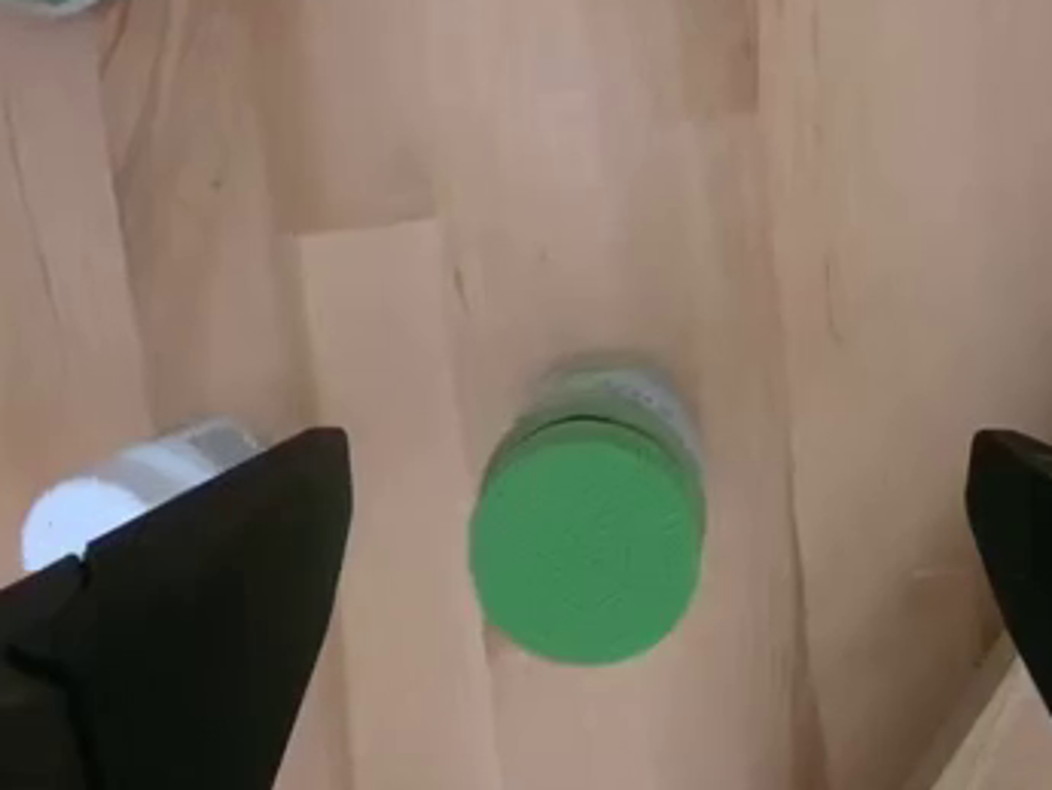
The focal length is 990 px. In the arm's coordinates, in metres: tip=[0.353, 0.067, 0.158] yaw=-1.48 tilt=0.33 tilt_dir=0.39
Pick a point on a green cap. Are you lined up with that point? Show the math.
Green cap: pixel (590, 507)
Going straight down, the gripper lands at: (677, 335)
Offset right in the image ≈ -0.015 m
Offset up in the image ≈ -0.024 m
Image right, in the arm's axes = (cos(yaw), sin(yaw)) = (cos(-1.48), sin(-1.48)) = (0.091, -0.996)
Image up, in the arm's axes = (-sin(yaw), cos(yaw)) = (0.996, 0.091)
Move = offset right × image right + offset up × image up = -0.015 × (0.091, -0.996) + (-0.024) × (0.996, 0.091) = (-0.025, 0.013) m
Target = tip + move = (0.353, 0.067) + (-0.025, 0.013) = (0.328, 0.080) m
Length of the move = √((-0.025)² + 0.013²) = 0.028 m
Lined up (within 0.02 m)? 0.028 ≥ 0.02, so no
